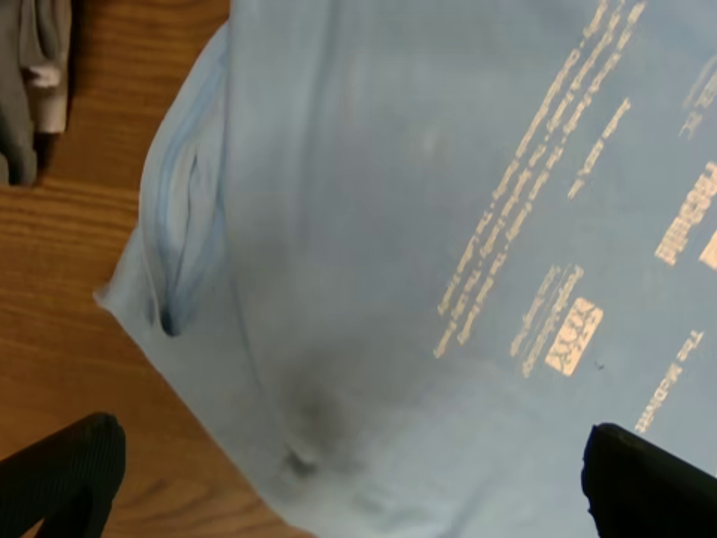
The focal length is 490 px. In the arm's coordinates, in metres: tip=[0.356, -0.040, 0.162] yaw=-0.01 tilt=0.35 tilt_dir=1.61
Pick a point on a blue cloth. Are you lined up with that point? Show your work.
Blue cloth: at (480, 248)
Where the gripper would land: (360, 298)
Gap right in the picture: about 0.064 m
Gap up in the picture: about 0.028 m
Picture right, in the arm's axes = (cos(yaw), sin(yaw)) = (cos(-0.01), sin(-0.01)) = (1.000, -0.010)
Picture up, in the arm's axes = (-sin(yaw), cos(yaw)) = (0.010, 1.000)
Move = gap right * picture right + gap up * picture up = 0.064 * (1.000, -0.010) + 0.028 * (0.010, 1.000) = (0.064, 0.027) m
New position = tip + move = (0.356, -0.040) + (0.064, 0.027) = (0.420, -0.013) m
Distance to move = sqrt(0.064^2 + 0.027^2) = 0.069 m
Lined up (within 0.02 m)? 0.069 >= 0.02, so no
